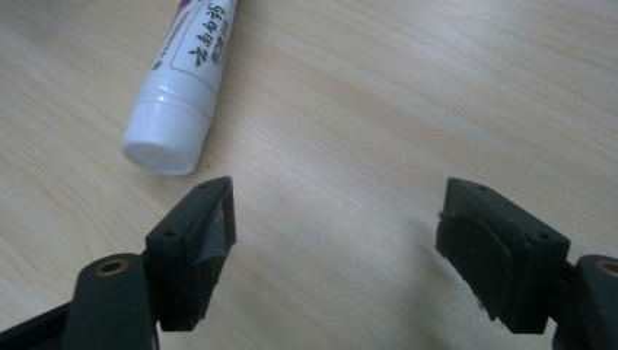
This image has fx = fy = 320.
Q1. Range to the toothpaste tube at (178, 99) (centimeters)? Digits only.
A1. 11.5

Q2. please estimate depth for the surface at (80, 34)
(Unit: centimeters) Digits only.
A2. 17.7

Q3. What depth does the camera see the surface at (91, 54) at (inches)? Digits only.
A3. 6.7

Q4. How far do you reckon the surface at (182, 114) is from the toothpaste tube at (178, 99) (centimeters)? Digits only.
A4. 0.6

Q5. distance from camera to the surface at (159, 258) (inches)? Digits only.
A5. 2.5

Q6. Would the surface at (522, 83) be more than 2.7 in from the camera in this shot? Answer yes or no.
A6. Yes.

